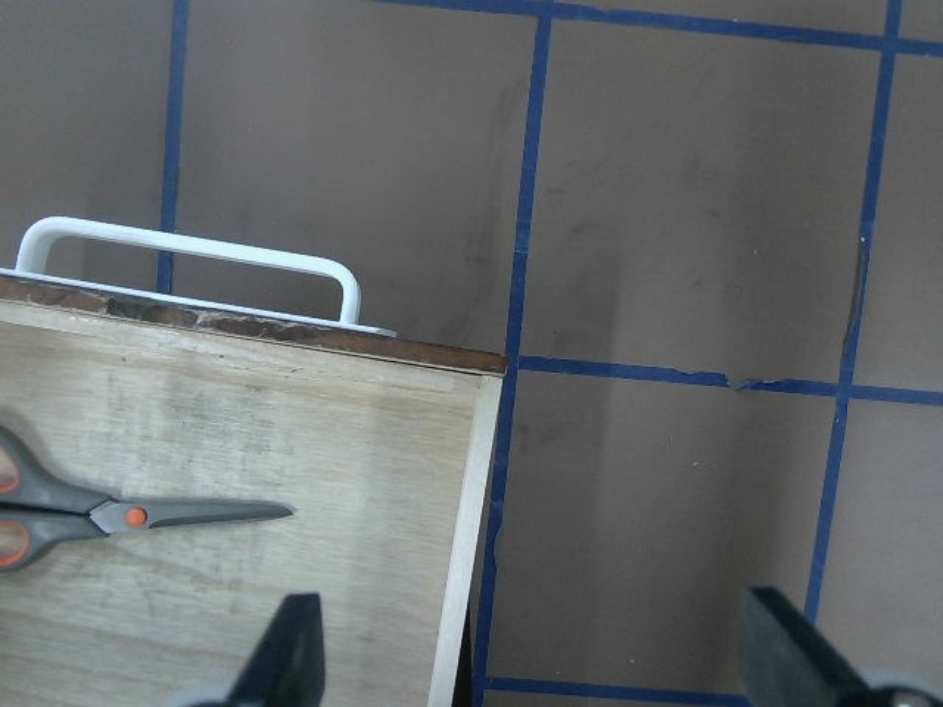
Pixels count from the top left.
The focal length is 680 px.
From the hand's current position, the scissors at pixel (47, 511) is to the left.
From the hand's current position, the blade at pixel (115, 516) is to the left.
From the hand's current position, the handle at pixel (50, 229) is to the left.
For the fingertips to be even with the blade at pixel (115, 516), the arm must advance 18.1 cm.
Along the gripper's pointing direction, the scissors at pixel (47, 511) lies ahead of the fingertips by 18.0 cm.
